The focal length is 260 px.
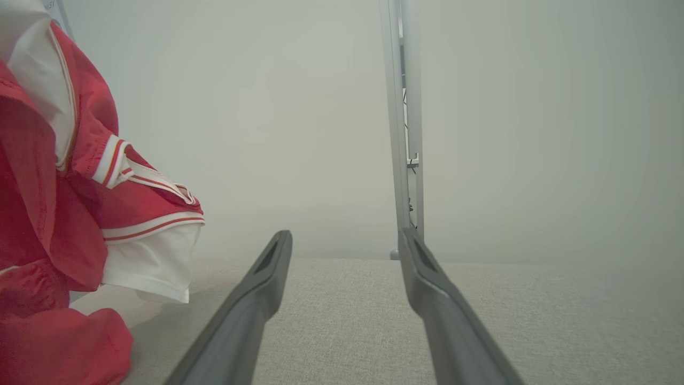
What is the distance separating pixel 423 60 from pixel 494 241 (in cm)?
46.2

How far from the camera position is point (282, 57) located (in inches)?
25.36

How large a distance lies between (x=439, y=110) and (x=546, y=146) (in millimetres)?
238

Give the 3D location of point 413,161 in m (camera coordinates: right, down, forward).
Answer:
(0.179, -0.131, 0.652)

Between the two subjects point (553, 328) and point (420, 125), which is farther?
point (420, 125)

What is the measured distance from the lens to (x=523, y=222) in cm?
62.0

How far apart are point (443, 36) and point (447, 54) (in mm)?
36

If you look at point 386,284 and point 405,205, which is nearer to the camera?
point 386,284

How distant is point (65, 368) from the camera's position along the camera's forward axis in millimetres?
223

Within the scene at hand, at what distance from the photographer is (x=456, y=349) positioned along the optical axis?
6.0 cm

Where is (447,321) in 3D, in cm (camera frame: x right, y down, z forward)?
(2.7, 2.8, 6.7)

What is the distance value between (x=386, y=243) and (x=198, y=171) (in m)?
0.63

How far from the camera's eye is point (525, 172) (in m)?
0.58

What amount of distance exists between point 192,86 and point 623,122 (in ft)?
3.37

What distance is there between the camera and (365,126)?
647mm

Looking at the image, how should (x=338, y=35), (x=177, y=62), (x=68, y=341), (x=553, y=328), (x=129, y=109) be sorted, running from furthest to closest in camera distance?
(x=129, y=109) → (x=177, y=62) → (x=338, y=35) → (x=553, y=328) → (x=68, y=341)

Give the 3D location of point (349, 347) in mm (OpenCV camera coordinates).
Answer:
(8, 141, 276)

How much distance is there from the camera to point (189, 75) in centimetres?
72.8

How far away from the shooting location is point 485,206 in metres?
0.64

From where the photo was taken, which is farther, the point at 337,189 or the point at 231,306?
the point at 337,189

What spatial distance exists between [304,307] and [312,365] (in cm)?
9.4

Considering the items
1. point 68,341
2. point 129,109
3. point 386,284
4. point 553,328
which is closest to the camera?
point 68,341

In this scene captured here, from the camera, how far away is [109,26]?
73.9 centimetres
